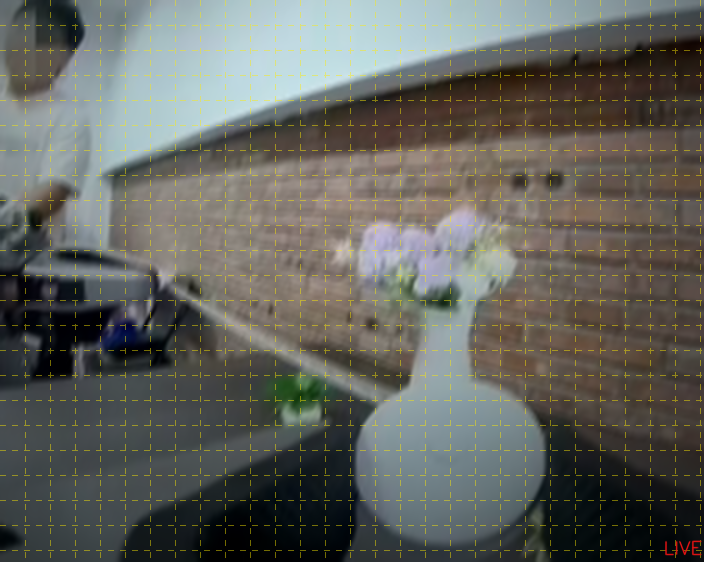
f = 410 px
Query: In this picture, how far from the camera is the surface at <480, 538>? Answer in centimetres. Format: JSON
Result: {"answer_cm": 9.0}
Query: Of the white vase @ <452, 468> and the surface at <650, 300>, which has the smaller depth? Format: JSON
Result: {"answer": "white vase @ <452, 468>"}
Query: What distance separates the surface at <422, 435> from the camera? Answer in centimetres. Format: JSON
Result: {"answer_cm": 10.0}
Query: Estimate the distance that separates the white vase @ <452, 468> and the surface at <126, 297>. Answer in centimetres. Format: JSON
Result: {"answer_cm": 30.1}
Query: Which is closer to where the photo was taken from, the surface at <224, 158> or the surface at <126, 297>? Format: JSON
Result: {"answer": "surface at <126, 297>"}
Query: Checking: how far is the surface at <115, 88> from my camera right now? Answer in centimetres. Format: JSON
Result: {"answer_cm": 350.3}
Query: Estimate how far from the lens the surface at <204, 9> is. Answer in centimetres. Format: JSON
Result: {"answer_cm": 170.7}
